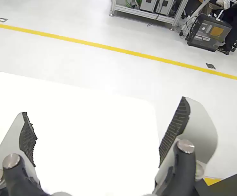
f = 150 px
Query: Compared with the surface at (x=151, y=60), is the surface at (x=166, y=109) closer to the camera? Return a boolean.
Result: true
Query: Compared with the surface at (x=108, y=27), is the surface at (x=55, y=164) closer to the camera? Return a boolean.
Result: true
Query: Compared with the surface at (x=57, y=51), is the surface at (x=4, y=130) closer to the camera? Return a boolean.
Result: true
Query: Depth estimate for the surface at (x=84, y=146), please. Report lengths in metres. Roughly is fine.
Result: 0.3
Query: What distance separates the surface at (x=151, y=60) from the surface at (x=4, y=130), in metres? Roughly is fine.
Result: 1.8
